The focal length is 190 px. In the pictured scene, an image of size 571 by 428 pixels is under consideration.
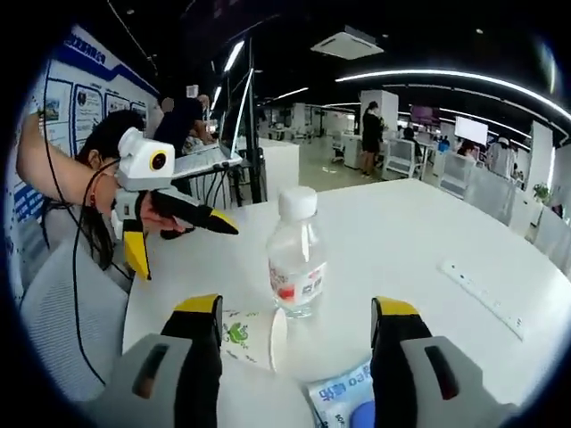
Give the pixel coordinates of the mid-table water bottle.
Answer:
(296,259)

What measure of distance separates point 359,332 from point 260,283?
0.171 m

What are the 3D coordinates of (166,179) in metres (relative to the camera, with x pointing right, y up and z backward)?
(-0.174, 0.051, -0.210)

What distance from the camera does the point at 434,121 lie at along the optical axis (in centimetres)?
229.3

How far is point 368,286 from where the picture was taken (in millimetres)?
279

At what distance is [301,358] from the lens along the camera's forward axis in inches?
7.01

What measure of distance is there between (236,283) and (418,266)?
345mm

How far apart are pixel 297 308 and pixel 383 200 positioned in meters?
0.537

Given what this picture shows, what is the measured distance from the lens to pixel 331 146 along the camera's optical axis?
4.549m

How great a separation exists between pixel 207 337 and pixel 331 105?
5.975 m

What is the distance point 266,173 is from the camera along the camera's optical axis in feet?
6.289

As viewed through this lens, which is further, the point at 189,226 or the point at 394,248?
the point at 394,248

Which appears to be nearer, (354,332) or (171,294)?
(354,332)

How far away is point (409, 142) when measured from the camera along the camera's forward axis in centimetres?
217.0

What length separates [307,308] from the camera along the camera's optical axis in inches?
7.82

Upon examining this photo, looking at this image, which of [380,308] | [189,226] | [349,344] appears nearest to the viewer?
[380,308]

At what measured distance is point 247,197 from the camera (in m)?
2.357

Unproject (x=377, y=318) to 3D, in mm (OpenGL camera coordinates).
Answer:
(44, -54, -82)
